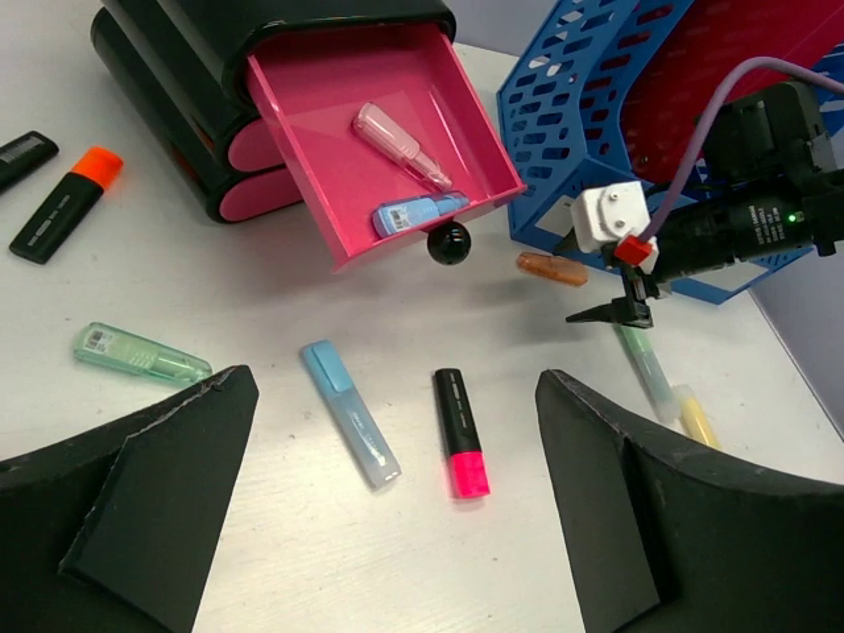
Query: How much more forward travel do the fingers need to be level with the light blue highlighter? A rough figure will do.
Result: 4 inches
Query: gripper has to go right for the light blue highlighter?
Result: no
